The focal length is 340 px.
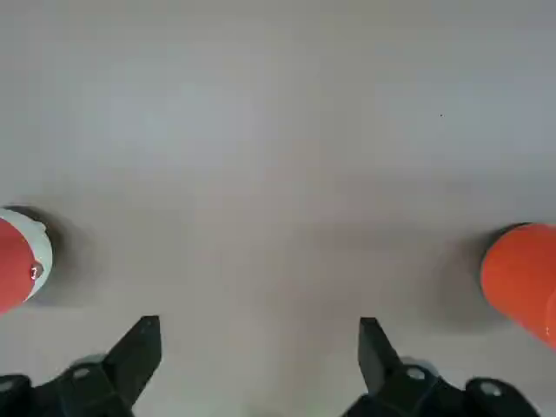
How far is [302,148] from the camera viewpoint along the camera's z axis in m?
0.601

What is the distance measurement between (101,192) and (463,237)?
2.227 feet

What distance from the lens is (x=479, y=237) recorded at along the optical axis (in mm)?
624

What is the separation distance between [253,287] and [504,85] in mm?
573

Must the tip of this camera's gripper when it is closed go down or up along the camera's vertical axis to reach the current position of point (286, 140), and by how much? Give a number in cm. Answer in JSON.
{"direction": "up", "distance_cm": 18.0}

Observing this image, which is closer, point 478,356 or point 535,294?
point 535,294

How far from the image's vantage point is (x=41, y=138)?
606 mm

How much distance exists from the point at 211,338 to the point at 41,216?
1.313 feet

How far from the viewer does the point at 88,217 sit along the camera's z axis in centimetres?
63.1

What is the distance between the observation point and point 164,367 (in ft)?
2.251

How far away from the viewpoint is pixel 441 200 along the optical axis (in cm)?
61.3

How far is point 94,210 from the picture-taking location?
628 mm

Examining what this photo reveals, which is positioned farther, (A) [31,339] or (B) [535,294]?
(A) [31,339]

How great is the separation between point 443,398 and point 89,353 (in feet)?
2.521

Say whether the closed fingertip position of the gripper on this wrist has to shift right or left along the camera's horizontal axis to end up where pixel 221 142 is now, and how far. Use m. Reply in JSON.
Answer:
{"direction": "left", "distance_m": 0.094}

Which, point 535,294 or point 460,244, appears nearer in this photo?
point 535,294

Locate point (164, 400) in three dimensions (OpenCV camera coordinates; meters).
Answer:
(-0.241, 0.394, 0.701)

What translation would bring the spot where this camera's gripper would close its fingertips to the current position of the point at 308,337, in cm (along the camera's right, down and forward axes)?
(6.6, 19.6, 51.2)

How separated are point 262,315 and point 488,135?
0.531m

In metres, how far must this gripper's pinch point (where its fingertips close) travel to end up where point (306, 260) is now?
0.488

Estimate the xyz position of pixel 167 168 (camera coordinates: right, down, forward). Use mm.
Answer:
(-204, -82, 611)

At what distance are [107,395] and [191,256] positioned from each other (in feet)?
1.887

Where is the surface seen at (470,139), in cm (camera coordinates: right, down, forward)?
(33.8, -13.1, 59.2)

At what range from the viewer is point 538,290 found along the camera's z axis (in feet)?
1.607

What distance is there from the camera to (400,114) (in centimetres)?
58.6
